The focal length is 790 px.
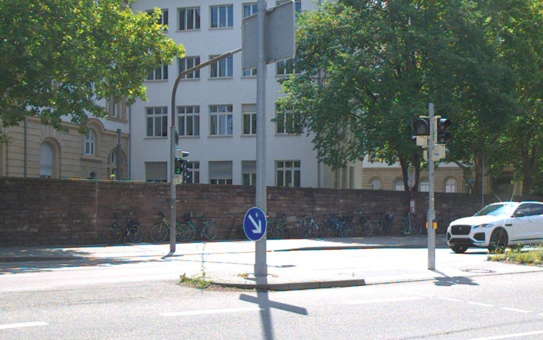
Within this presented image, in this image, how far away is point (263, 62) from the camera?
14.7 m

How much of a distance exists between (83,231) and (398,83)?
56.7ft

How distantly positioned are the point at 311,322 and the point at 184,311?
186 centimetres

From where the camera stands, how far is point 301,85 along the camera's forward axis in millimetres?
42008

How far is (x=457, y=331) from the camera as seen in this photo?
30.7ft

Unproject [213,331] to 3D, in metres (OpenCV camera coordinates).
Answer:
(-0.67, 1.78, 9.11)

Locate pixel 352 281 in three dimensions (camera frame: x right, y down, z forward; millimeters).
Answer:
(1445, 1901, 13991)

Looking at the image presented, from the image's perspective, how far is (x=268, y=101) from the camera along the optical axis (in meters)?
50.9

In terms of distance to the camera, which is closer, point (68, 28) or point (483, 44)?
point (68, 28)

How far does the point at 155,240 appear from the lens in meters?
31.6

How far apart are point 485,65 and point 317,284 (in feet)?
99.7

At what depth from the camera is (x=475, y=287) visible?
46.1ft

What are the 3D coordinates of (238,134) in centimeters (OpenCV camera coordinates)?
(-211, -219, 5134)

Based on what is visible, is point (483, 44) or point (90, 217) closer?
point (90, 217)

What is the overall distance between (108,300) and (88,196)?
18.7 metres

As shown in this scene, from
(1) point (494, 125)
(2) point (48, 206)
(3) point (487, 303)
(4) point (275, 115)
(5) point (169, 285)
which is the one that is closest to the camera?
(3) point (487, 303)

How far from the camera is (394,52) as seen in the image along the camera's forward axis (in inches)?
1521

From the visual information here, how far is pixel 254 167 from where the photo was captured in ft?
168

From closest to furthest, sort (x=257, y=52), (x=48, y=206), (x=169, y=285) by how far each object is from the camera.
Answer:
(x=169, y=285), (x=257, y=52), (x=48, y=206)

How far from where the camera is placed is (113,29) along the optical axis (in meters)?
25.5

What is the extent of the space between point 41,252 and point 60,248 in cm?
134

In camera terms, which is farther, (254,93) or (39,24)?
(254,93)

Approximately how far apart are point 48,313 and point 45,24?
16.1 m
